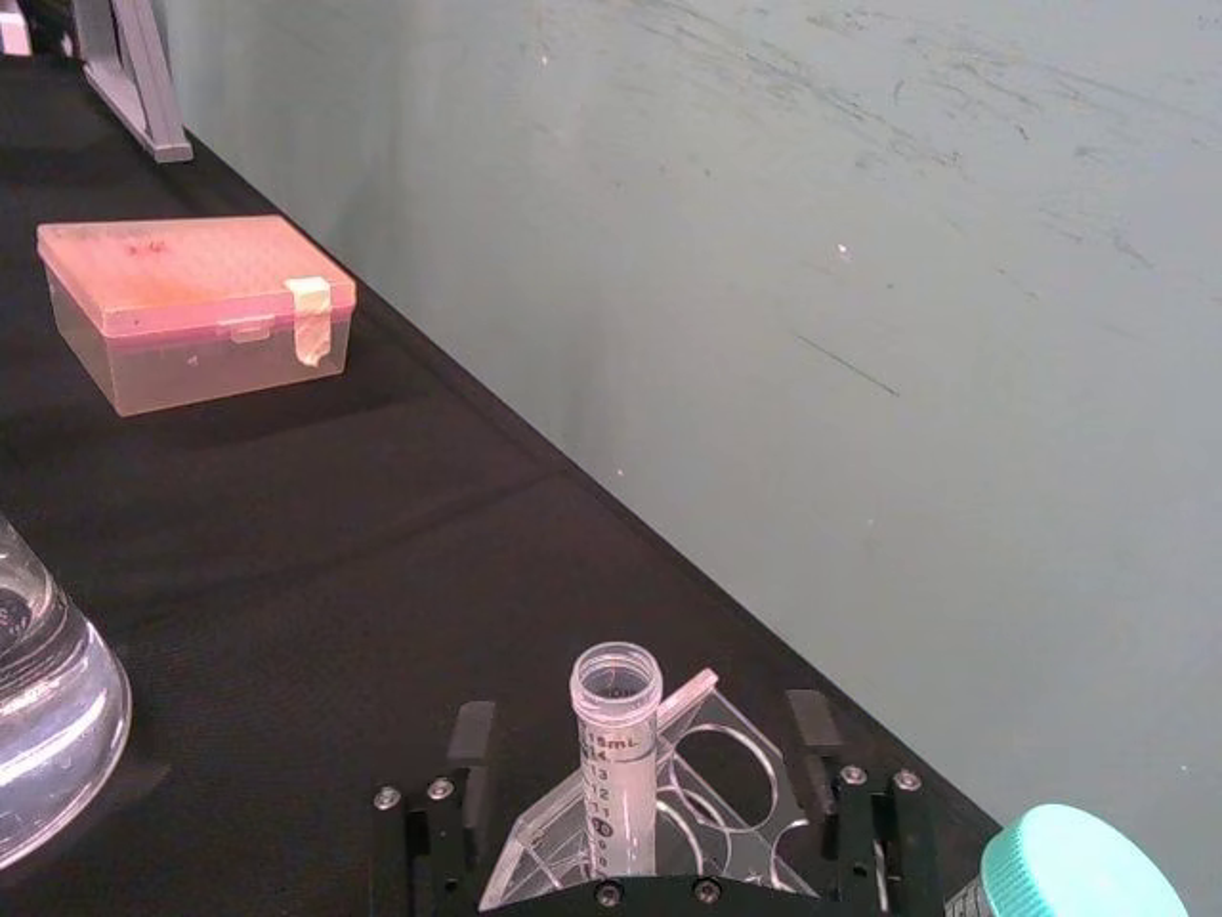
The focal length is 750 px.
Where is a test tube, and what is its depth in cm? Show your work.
Location: (617, 677)
Endpoints: (581, 759), (655, 759)
Size in pixels = 655 - 581 = 74 px
Physical size ≈ 1.6 cm
Depth = focal length * physical size / size in pixels = 750 * 1.6 / 74 = 16.2 cm
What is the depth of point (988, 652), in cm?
65.1
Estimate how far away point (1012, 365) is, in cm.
57.1
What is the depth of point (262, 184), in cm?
126.7
